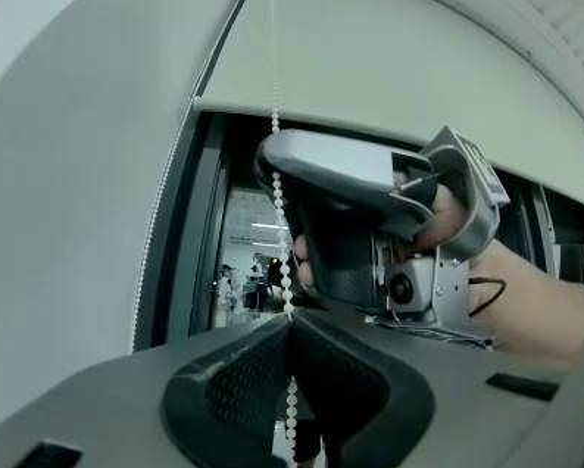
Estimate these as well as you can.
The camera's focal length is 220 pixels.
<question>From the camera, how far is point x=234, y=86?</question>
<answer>30.0 cm</answer>
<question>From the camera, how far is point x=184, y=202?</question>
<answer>30.3 cm</answer>
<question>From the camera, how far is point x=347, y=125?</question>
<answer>31.2 cm</answer>
